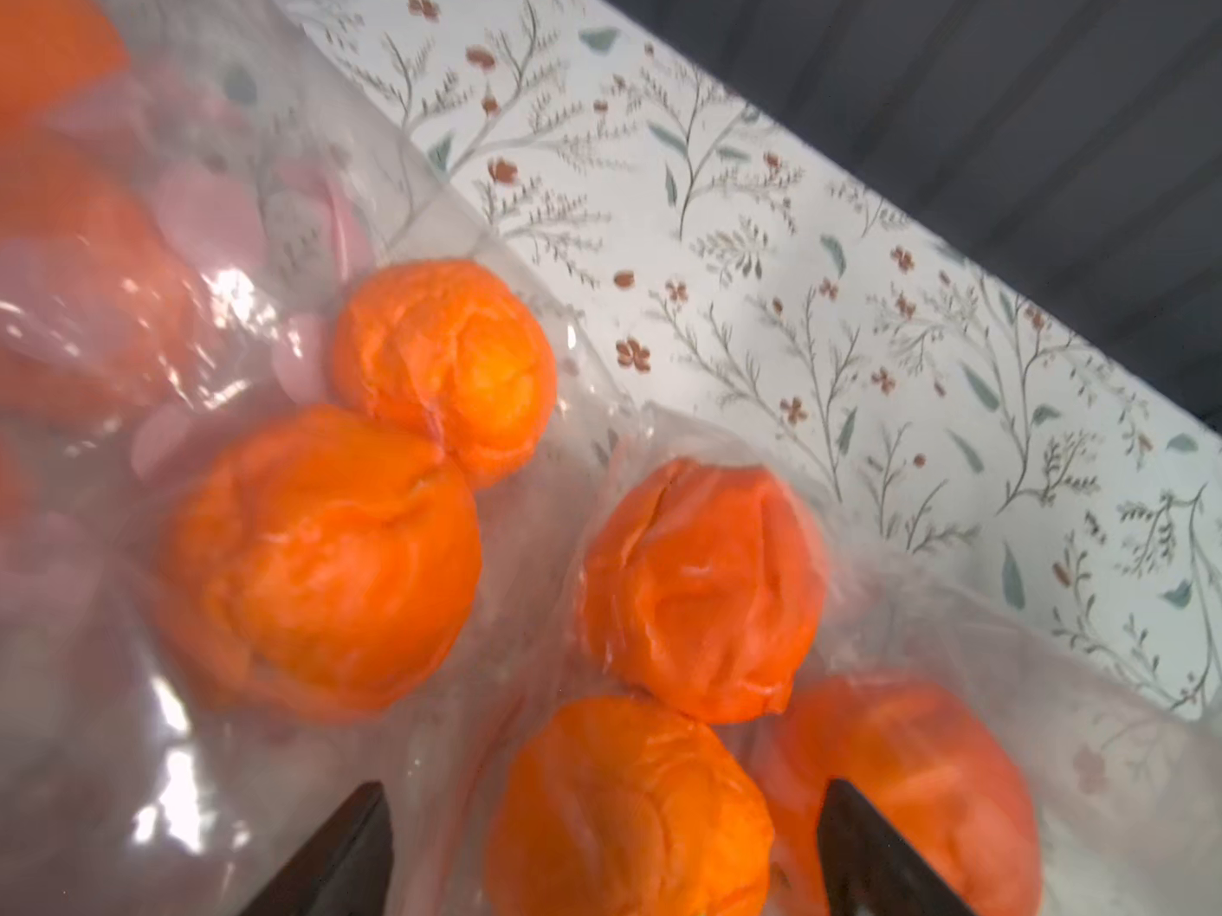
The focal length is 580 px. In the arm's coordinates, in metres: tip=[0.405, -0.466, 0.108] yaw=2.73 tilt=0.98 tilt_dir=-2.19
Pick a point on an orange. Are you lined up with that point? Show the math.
Orange: at (626, 851)
Going straight down, the gripper lands at: (547, 807)
Gap right in the picture ~ 0.015 m
Gap up in the picture ~ -0.008 m
Picture right, in the arm's axes = (cos(yaw), sin(yaw)) = (cos(2.73), sin(2.73)) = (-0.916, 0.400)
Picture up, in the arm's axes = (-sin(yaw), cos(yaw)) = (-0.400, -0.916)
Move = gap right * picture right + gap up * picture up = 0.015 * (-0.916, 0.400) + (-0.008) * (-0.400, -0.916) = (-0.011, 0.013) m
Target = tip + move = (0.405, -0.466) + (-0.011, 0.013) = (0.394, -0.453) m
Length of the move = sqrt((-0.011)**2 + 0.013**2) = 0.017 m
Lined up (within 0.02 m)? 0.017 < 0.02, so yes
